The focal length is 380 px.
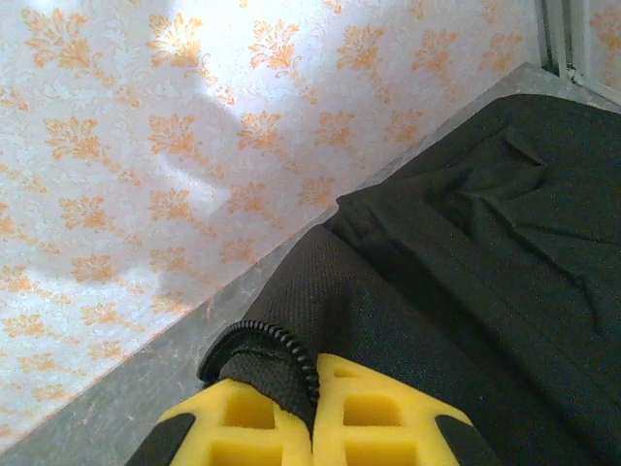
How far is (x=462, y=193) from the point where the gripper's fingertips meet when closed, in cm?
29.2

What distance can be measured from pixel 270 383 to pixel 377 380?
2.1 centimetres

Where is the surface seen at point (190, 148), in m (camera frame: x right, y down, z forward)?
(-0.138, -0.091, 0.423)

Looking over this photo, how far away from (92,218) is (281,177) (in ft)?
0.76

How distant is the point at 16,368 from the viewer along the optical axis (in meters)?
0.57

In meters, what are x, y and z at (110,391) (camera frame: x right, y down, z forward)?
(-0.330, 0.262, 0.607)

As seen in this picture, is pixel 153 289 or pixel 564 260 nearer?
pixel 564 260

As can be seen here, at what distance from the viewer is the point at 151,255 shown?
0.51 meters

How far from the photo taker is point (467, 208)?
33.8cm

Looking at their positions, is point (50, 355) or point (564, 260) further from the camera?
point (50, 355)

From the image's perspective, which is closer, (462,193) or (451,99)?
(462,193)

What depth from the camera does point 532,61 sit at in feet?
1.58

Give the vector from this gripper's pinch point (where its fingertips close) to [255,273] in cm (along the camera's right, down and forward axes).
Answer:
(-8.7, 2.9, 46.6)

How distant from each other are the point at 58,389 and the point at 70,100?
52.6cm

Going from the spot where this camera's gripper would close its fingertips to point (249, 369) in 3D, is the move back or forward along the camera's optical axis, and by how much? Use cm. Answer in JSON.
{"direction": "back", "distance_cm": 1.8}

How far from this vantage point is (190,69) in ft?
1.21

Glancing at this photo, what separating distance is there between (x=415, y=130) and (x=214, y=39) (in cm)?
27.5

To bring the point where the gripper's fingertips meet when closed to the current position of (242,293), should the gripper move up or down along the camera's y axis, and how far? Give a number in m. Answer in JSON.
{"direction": "down", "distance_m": 0.058}

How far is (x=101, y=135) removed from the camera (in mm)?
385

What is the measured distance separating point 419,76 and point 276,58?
0.18 m

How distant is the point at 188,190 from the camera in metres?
0.46

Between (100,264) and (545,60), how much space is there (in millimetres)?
625

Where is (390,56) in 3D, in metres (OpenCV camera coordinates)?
(0.085, -0.194, 0.423)

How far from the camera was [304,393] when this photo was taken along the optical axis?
7.0 cm

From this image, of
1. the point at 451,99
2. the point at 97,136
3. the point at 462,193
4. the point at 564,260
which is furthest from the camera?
the point at 451,99

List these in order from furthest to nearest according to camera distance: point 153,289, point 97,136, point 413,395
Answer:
1. point 153,289
2. point 97,136
3. point 413,395

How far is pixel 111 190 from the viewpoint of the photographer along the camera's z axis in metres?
0.43
